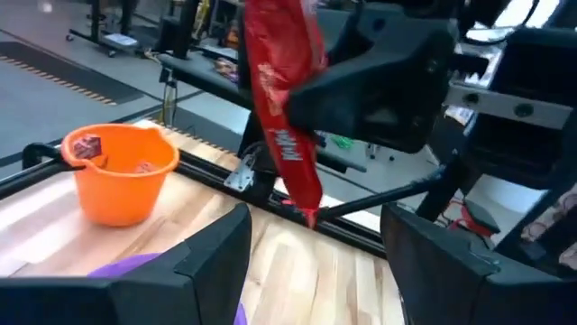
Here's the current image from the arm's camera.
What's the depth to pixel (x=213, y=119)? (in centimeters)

Approx. 326.8 cm

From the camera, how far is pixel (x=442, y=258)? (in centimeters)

Approx. 6.9 cm

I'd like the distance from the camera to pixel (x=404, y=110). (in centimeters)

Approx. 13.4 cm

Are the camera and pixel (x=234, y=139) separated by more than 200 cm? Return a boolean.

True

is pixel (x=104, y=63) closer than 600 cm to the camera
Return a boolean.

True

